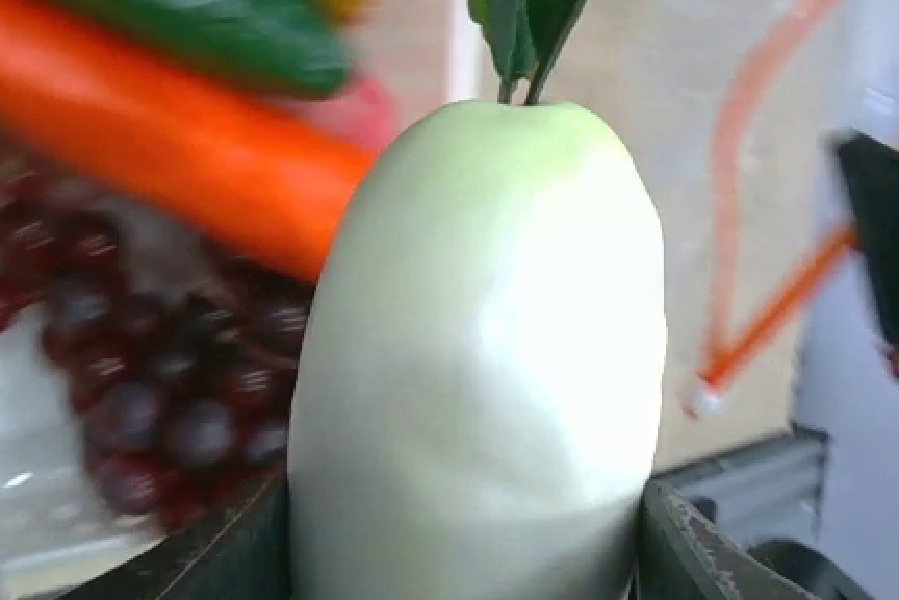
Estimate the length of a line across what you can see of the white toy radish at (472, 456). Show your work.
True size: about 5.2 cm
Edge pixels: (292, 432), (644, 479)
Size in pixels = sqrt((644 - 292)^2 + (479 - 432)^2) = 355 px
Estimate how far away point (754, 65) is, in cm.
61.0
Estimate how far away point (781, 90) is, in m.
0.65
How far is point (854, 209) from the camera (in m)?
0.34
